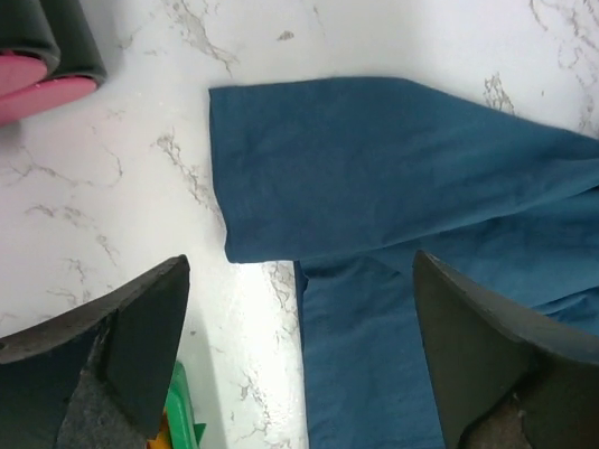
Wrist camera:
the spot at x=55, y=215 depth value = 316 mm.
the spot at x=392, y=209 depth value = 293 mm.
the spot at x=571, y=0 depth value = 301 mm.
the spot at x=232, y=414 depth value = 341 mm.
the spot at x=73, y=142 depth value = 309 mm.
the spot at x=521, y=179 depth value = 288 mm.
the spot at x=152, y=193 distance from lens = 315 mm.
